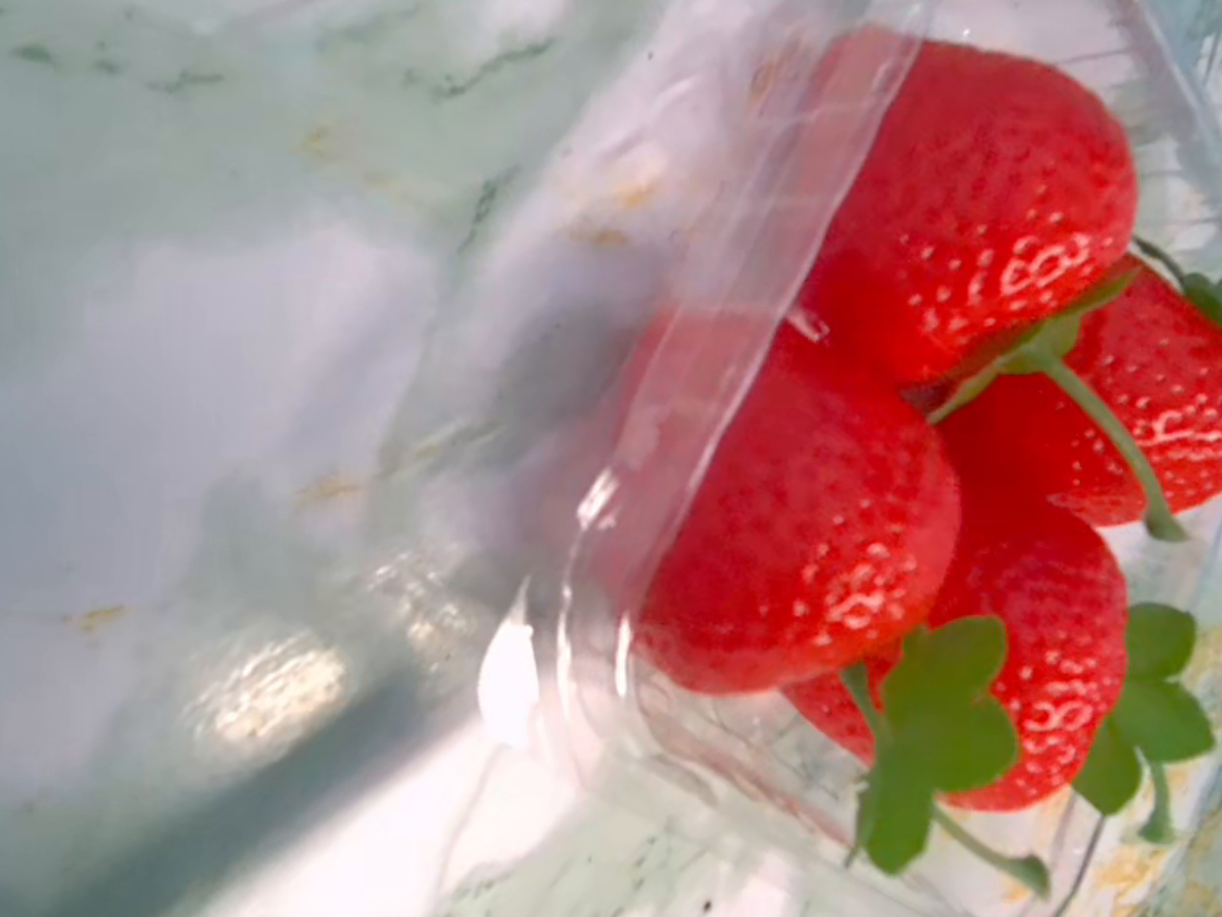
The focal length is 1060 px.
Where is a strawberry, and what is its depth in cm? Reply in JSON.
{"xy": [987, 209], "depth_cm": 11.7}
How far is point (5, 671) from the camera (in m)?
0.09
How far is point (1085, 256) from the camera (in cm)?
11.9
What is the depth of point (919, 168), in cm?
11.9
